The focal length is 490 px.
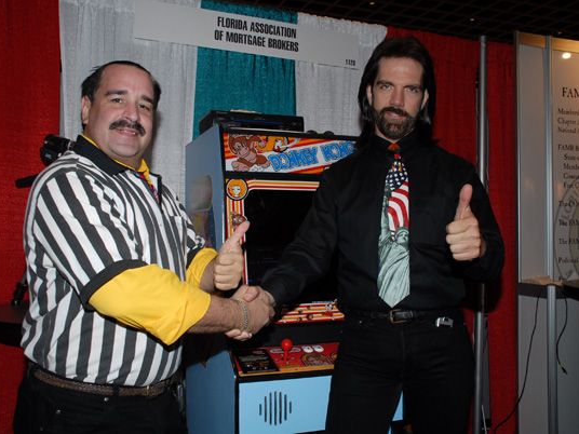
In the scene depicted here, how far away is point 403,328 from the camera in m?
1.84

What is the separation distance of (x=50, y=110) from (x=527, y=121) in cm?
307

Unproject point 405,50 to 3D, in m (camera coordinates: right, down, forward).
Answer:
(0.51, -0.73, 2.13)

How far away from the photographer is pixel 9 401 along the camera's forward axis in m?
2.75

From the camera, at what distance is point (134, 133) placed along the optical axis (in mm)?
1825

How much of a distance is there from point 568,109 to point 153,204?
2939mm

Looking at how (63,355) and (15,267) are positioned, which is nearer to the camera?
(63,355)

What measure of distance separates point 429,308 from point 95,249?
1218 millimetres

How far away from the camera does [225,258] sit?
6.00 feet

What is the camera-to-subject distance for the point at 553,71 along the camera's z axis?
330 cm

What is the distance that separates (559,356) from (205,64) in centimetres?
311

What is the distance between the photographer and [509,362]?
3.84 meters

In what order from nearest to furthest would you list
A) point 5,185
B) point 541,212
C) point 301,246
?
point 301,246
point 5,185
point 541,212

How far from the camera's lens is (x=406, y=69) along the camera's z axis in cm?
210

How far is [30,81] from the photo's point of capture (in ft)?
9.30

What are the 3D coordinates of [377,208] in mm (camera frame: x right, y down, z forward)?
(366, -34, 2016)

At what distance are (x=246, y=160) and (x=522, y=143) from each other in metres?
2.07

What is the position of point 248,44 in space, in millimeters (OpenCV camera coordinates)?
(-276, -1177, 3324)

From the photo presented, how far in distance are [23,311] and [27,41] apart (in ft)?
5.12

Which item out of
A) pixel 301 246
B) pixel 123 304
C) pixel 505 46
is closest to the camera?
pixel 123 304

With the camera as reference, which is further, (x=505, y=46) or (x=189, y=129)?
(x=505, y=46)

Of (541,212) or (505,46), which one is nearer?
(541,212)

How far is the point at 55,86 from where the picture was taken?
2876 mm
